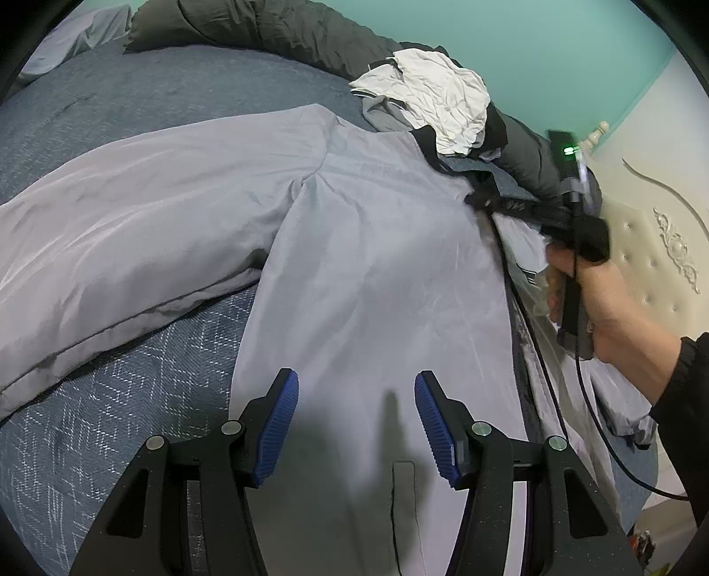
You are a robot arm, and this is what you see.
**Question:** Compare the depth of the spot at x=413, y=188 and the spot at x=136, y=352. Which is farther? Answer in a sentence.
**Answer:** The farther one is the spot at x=413, y=188.

**Question:** Quick check: how far is the spot at x=251, y=80 from the spot at x=463, y=453? Tell me briefly.
**Answer:** Approximately 19.7 in.

**Question:** How far does the spot at x=163, y=409 lie from the point of view of this shot? Tell me briefly.
**Answer:** Estimated at 3.7 in.

**Question:** Compute the depth of the spot at x=154, y=200 in camera coordinates. Tell me briefly.
**Answer:** Close to 4.5 in.

